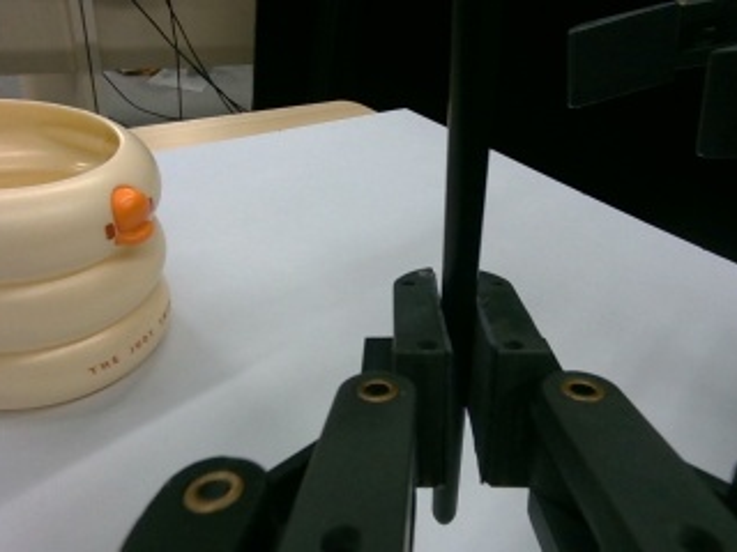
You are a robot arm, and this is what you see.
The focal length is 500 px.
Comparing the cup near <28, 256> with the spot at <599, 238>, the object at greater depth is the spot at <599, 238>.
